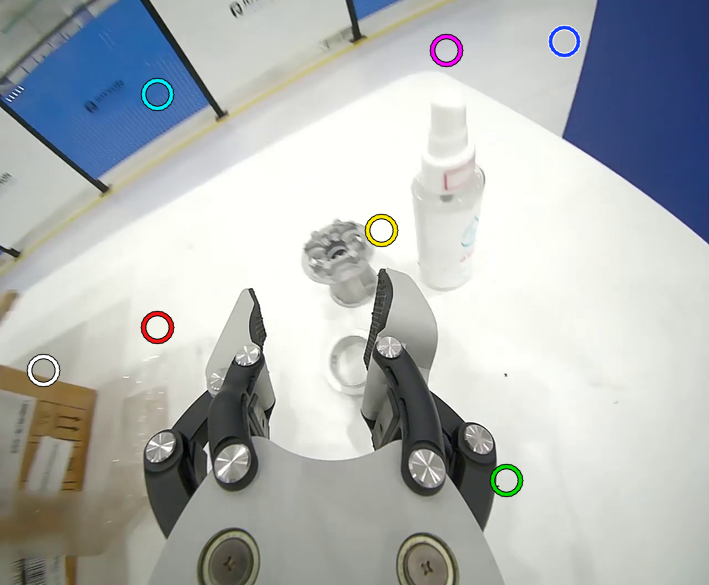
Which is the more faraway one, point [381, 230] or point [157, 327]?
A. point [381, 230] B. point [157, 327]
B. point [157, 327]
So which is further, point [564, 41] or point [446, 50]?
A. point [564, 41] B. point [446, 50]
B. point [446, 50]
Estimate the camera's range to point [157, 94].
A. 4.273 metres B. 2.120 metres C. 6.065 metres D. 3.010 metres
B. 2.120 metres
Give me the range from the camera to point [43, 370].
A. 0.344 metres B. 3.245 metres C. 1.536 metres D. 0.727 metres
A. 0.344 metres
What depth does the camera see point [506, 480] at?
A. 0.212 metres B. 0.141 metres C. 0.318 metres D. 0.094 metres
B. 0.141 metres
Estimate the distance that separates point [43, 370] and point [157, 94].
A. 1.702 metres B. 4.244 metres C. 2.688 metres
C. 2.688 metres
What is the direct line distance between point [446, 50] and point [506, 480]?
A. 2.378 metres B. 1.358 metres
A. 2.378 metres
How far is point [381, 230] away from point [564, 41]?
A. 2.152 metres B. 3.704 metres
A. 2.152 metres
